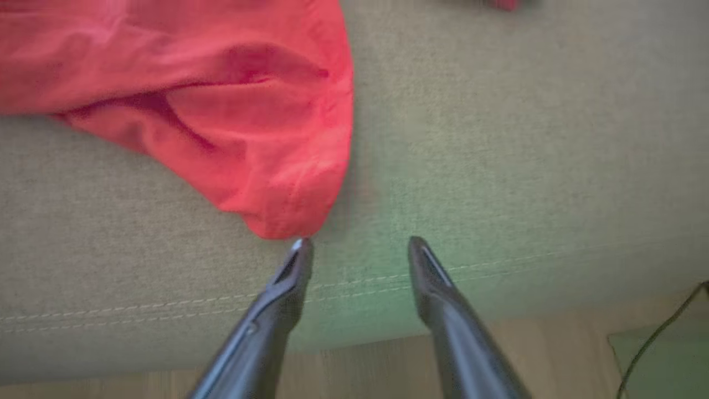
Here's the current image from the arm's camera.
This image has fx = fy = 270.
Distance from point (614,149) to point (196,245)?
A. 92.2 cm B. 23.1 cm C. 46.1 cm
B
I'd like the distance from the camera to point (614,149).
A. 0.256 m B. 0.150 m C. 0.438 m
B
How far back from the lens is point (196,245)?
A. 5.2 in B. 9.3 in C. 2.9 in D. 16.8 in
A
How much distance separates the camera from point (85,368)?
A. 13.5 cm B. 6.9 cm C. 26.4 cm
A
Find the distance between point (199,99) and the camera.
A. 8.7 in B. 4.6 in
B
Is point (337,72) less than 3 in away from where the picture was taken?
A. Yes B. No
B
